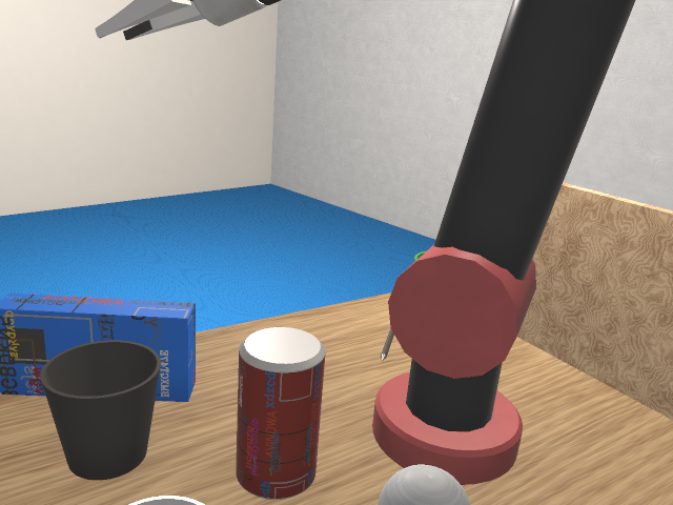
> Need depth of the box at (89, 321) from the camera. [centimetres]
53.7 cm
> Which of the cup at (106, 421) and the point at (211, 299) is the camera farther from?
the point at (211, 299)
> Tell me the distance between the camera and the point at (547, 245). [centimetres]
91.9 cm
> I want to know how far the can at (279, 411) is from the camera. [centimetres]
42.6 cm
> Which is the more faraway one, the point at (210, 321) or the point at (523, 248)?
the point at (210, 321)
